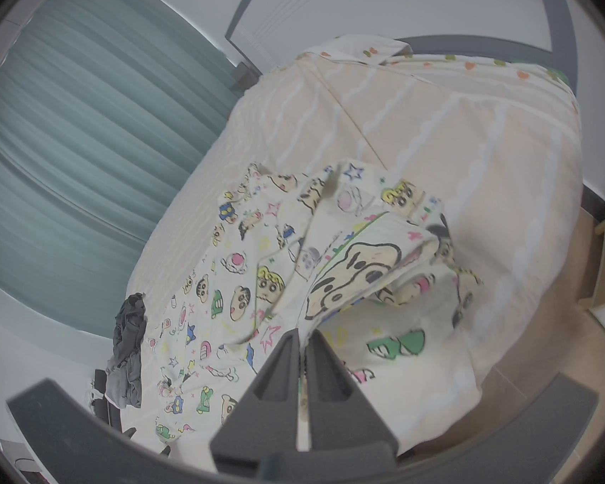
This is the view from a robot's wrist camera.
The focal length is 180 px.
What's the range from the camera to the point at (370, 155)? Somewhere near 8.1 in.
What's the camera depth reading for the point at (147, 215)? It's 50.7 in away.
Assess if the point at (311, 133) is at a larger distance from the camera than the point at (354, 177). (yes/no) yes
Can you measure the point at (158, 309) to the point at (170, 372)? It comes to 10.6 in.
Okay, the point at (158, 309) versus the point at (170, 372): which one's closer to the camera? The point at (170, 372) is closest.
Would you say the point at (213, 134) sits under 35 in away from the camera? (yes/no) no
